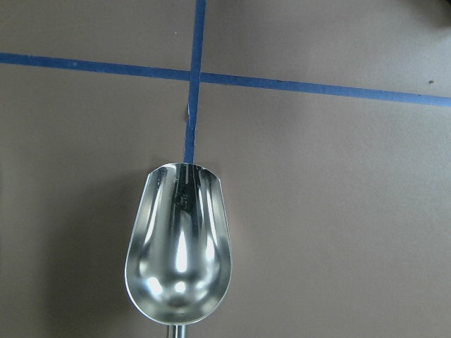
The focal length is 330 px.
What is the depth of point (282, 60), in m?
0.342
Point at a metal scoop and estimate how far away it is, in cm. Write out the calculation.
Location: (179, 257)
Edge pixels: (167, 324), (198, 166)
Size in pixels = √((198 - 167)² + (324 - 166)²) = 161 px
Real size ≈ 15.0 cm
Distance from the camera = focal length · real size / size in pixels = 330 · 15.0 / 161 = 30.7 cm
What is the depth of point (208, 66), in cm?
33.4
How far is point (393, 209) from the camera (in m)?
0.361
